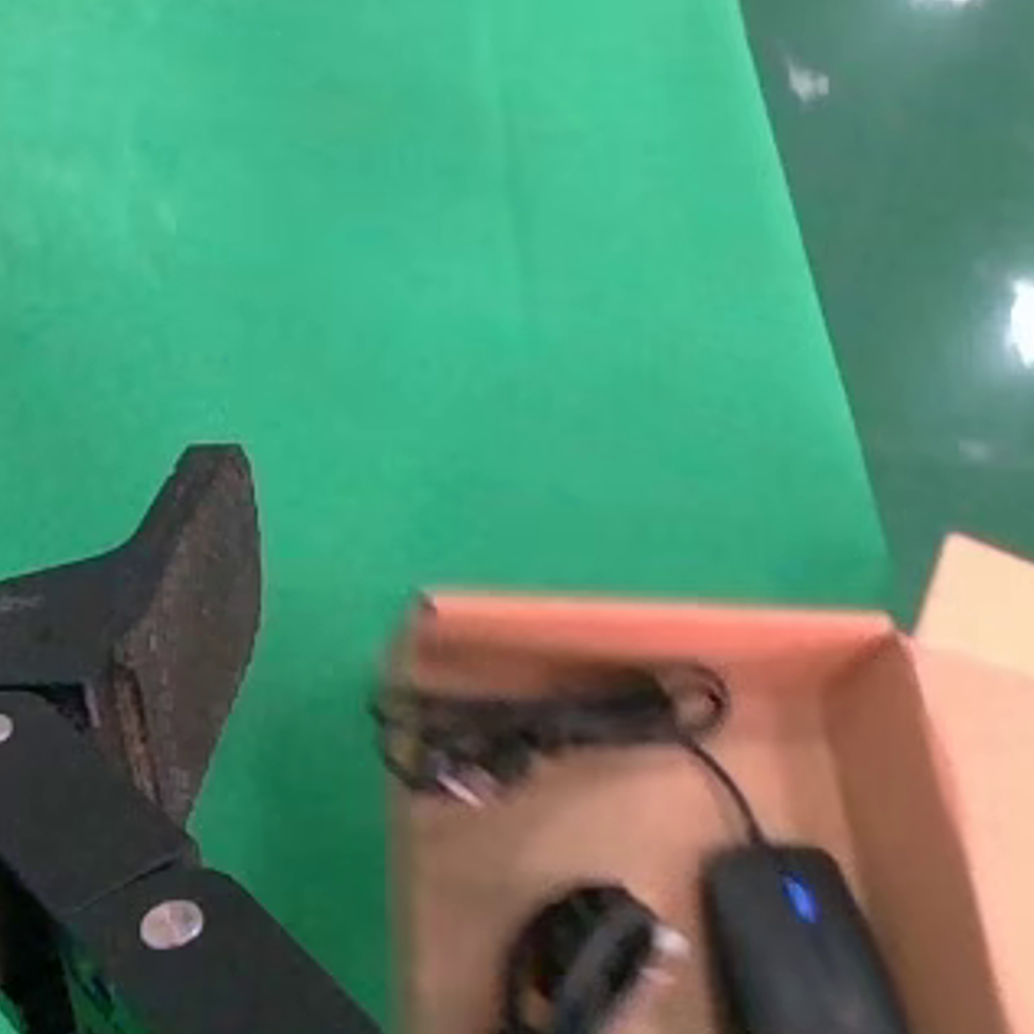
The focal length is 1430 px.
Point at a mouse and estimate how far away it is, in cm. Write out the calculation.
Location: (807, 957)
Endpoints: (718, 984), (867, 928)
Apparent size = sqrt((867 - 718)^2 + (984 - 928)^2) = 159 px
Actual size ≈ 5.4 cm
Distance = focal length * actual size / apparent size = 1430 * 5.4 / 159 = 48.6 cm
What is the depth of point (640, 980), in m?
0.438
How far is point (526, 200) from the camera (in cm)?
62.8
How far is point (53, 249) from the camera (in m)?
0.521
